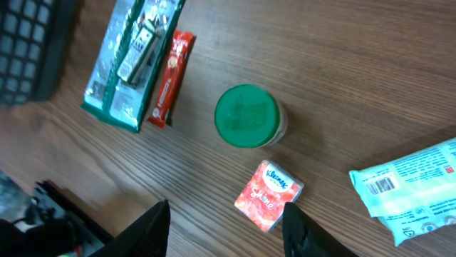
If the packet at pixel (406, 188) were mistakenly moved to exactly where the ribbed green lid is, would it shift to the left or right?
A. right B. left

B. left

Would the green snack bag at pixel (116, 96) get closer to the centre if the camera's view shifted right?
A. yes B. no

B. no

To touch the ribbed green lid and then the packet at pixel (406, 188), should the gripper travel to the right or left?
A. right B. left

A. right

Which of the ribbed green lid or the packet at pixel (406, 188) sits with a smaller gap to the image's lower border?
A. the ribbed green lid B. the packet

B. the packet

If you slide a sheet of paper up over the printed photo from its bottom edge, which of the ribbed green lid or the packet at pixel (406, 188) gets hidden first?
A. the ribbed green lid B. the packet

B. the packet

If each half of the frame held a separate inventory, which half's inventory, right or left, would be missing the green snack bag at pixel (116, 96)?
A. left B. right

B. right

